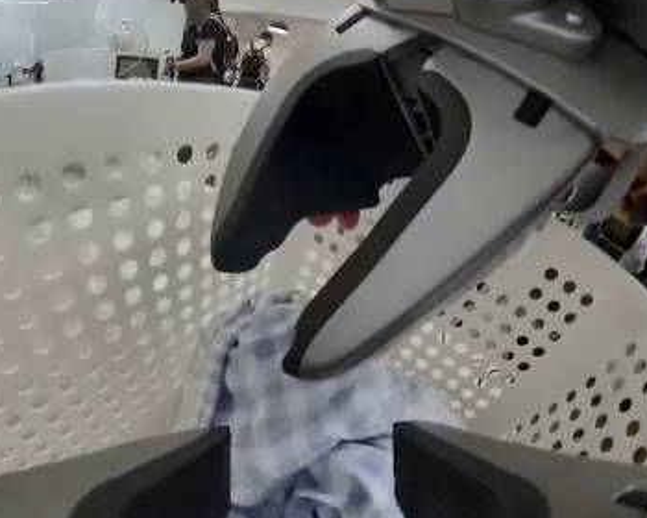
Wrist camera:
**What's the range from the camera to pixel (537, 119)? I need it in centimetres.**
6.3 centimetres

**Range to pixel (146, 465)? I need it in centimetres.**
3.7 centimetres

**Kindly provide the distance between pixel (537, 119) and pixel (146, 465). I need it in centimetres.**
11.9 centimetres

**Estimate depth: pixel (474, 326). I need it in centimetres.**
24.2 centimetres

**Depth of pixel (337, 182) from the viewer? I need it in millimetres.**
139 millimetres

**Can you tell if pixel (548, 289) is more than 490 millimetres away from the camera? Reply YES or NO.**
NO

